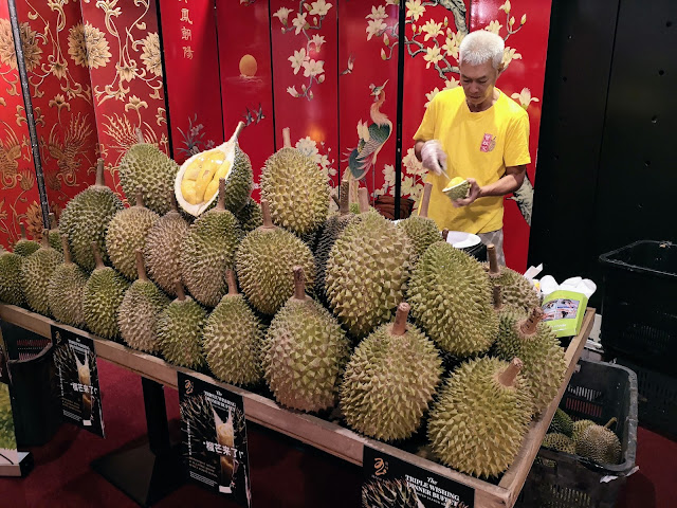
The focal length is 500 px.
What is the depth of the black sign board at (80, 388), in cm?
152.7
